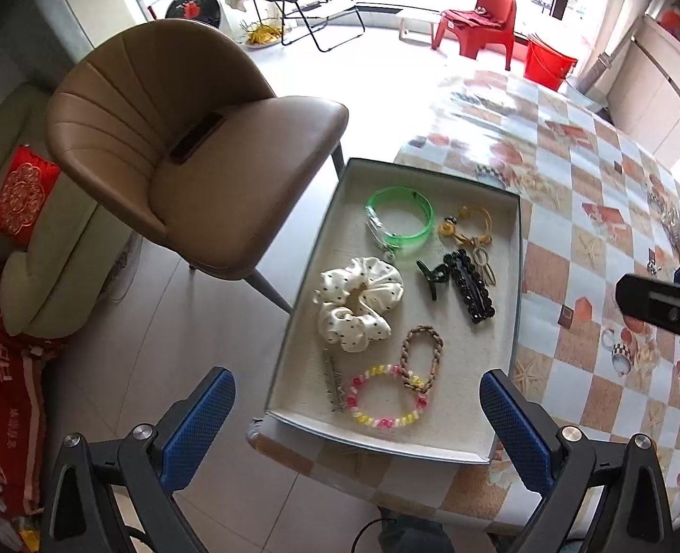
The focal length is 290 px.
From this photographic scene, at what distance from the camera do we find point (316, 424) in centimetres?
25.4

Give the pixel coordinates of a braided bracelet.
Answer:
(421, 356)

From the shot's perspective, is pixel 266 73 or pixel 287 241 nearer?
pixel 287 241

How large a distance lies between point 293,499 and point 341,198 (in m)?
0.86

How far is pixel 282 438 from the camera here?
257 millimetres

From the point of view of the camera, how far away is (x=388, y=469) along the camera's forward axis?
0.23m

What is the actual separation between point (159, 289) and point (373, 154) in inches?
39.71

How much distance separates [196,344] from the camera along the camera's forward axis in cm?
91.5

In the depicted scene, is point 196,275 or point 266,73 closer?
point 196,275

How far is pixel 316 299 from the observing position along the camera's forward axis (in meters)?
0.28

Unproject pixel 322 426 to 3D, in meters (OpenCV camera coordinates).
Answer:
(-0.018, 0.141, 0.251)

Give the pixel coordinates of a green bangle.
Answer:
(400,223)

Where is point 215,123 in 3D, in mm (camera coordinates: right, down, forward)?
(-321, -389, 627)

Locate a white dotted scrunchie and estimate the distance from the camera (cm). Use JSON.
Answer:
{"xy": [355, 303], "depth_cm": 28.2}

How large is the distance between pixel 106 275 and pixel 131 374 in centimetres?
41.1

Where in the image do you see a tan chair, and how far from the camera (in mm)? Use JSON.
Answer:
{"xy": [196, 161], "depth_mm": 594}

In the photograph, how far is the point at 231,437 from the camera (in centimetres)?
79.1

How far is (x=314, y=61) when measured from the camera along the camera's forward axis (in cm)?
144.8

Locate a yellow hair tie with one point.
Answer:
(467, 230)

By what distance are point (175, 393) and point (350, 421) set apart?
88.8cm

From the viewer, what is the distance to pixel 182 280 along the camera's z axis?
1009mm

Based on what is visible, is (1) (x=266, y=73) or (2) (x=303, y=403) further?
(1) (x=266, y=73)

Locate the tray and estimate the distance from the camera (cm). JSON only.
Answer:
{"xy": [514, 294], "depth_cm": 26.0}
